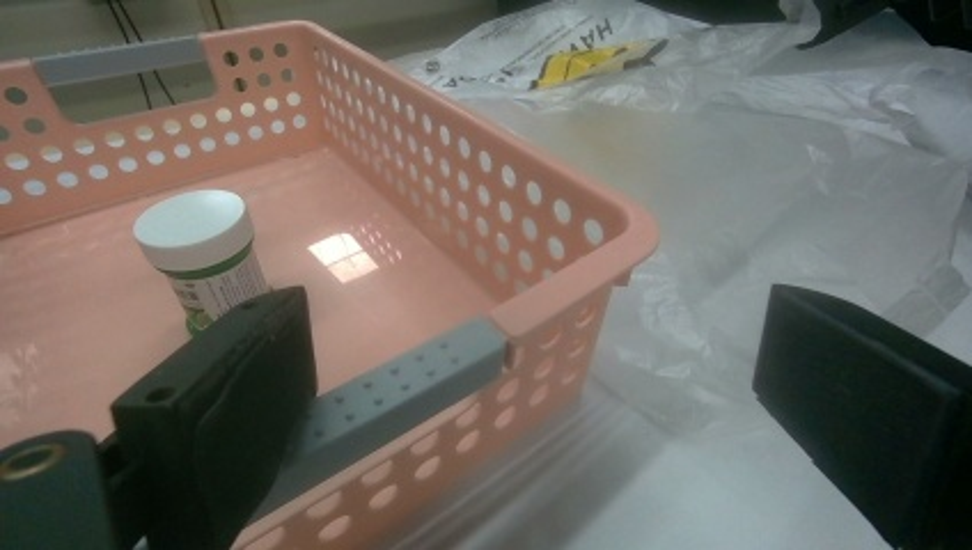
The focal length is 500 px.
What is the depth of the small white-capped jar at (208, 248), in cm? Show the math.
Real size ≈ 3.5 cm
Edges: (167, 273), (251, 223)
Apparent size = sqrt((251 - 167)^2 + (273 - 223)^2) = 98 px
Depth = focal length * real size / apparent size = 500 * 3.5 / 98 = 17.9 cm
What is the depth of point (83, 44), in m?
1.125
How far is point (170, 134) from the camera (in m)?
0.302
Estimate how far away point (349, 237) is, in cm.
27.6
